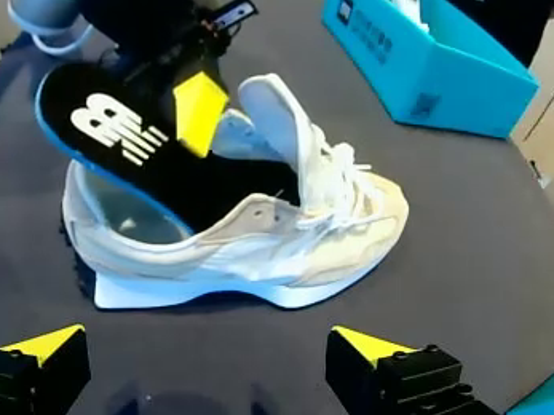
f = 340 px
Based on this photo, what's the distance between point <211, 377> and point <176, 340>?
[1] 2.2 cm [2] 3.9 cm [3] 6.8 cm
[2]
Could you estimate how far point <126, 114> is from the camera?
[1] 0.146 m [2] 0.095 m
[1]
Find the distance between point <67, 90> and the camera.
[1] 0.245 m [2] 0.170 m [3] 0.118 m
[3]
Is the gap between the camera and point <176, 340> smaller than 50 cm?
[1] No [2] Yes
[2]
